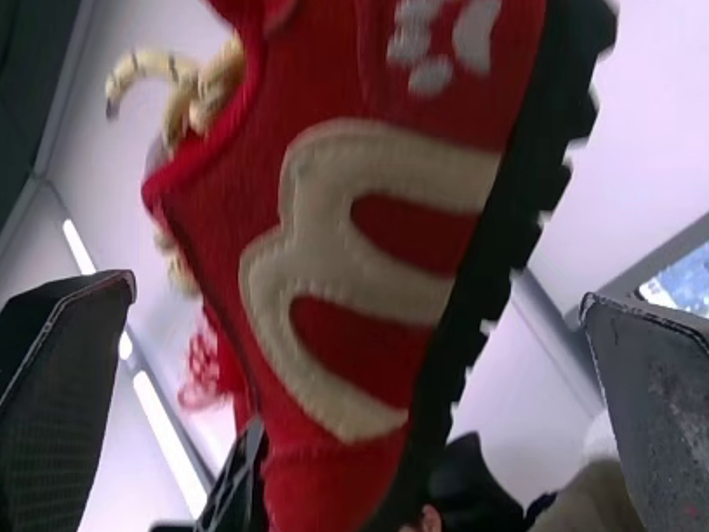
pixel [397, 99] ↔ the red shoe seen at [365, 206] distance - 0.7in
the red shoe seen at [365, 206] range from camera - 4.3in
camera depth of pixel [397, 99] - 3.9in
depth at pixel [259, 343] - 4.7in
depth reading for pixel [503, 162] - 4.2in
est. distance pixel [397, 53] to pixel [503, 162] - 0.9in
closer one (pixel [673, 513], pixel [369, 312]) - Pixel [673, 513]
